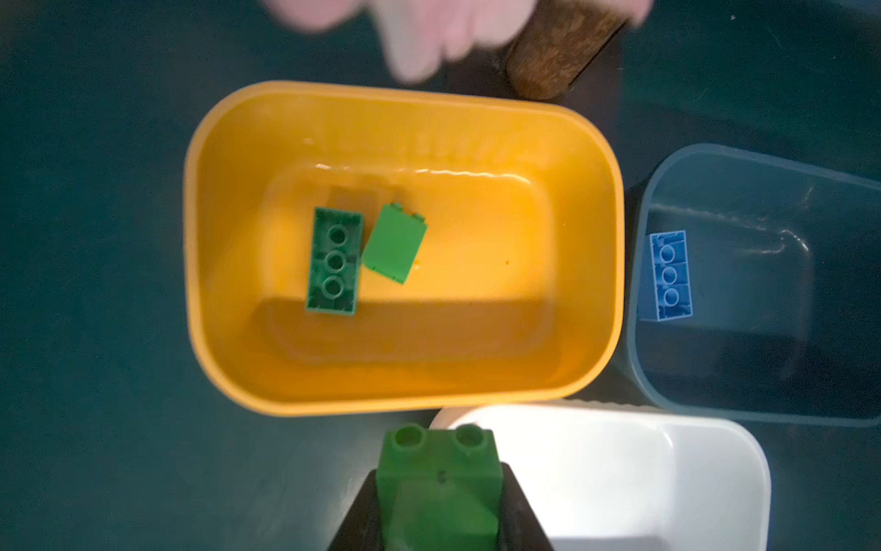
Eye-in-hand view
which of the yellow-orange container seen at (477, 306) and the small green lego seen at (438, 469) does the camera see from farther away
yellow-orange container
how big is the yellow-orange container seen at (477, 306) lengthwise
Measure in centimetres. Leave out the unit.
24.0
